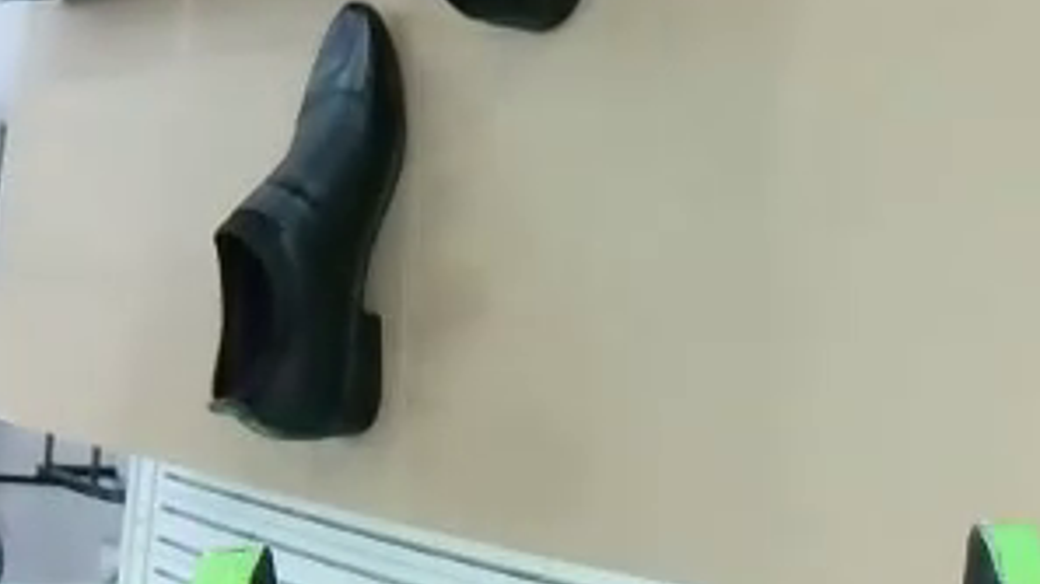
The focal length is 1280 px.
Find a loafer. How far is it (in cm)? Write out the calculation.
Position in the image: (302, 347)
Edge pixels: (235, 213), (381, 227)
Size in pixels = sqrt((381 - 235)**2 + (227 - 213)**2) = 147 px
Real size ~ 8.9 cm
Distance from the camera = focal length * real size / size in pixels = 1280 * 8.9 / 147 = 77.5 cm
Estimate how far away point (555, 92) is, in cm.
71.7
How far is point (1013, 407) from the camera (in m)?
0.53
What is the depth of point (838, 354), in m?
0.58
